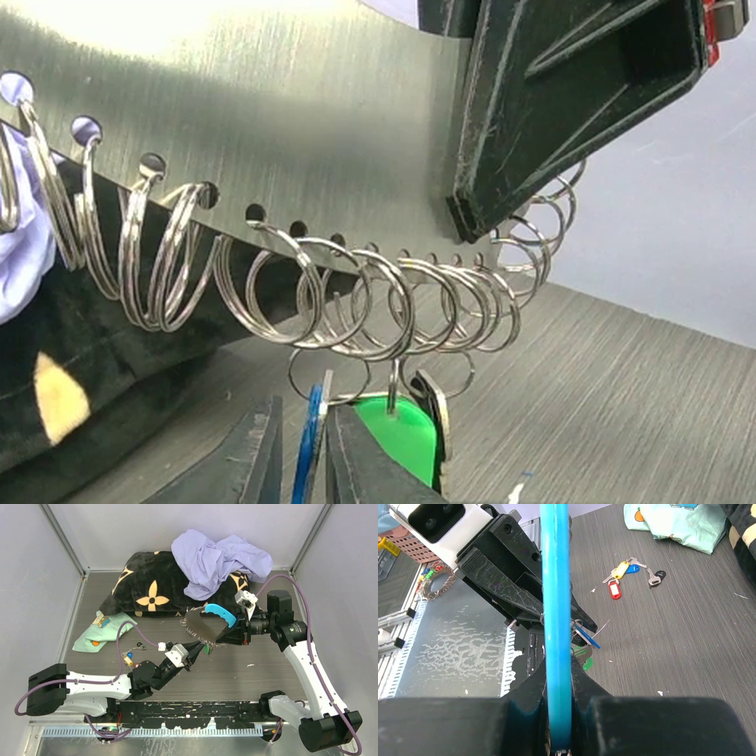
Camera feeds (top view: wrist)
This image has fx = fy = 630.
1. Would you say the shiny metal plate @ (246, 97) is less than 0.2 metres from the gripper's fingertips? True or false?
True
